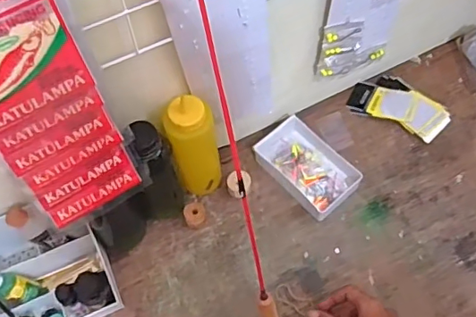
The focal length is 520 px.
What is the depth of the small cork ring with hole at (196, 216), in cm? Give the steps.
Opposite edges: (194, 200), (194, 228)
True size ≈ 3.9 cm
Size in pixels = 228 - 200 = 28 px
Depth = focal length * true size / size in pixels = 520 * 3.9 / 28 = 72.4 cm
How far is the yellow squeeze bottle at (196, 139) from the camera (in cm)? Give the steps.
Opposite edges: (183, 94), (201, 196)
True size ≈ 13.5 cm
Size in pixels = sqrt((201 - 183)^2 + (196 - 94)^2) = 104 px
Depth = focal length * true size / size in pixels = 520 * 13.5 / 104 = 67.5 cm
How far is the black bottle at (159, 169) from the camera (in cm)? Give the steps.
Opposite edges: (147, 120), (168, 218)
True size ≈ 12.7 cm
Size in pixels = sqrt((168 - 147)^2 + (218 - 120)^2) = 100 px
Depth = focal length * true size / size in pixels = 520 * 12.7 / 100 = 66.0 cm
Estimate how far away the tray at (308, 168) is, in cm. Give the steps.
Opposite edges: (272, 131), (344, 201)
True size ≈ 14.5 cm
Size in pixels = sqrt((344 - 272)^2 + (201 - 131)^2) = 100 px
Depth = focal length * true size / size in pixels = 520 * 14.5 / 100 = 75.4 cm
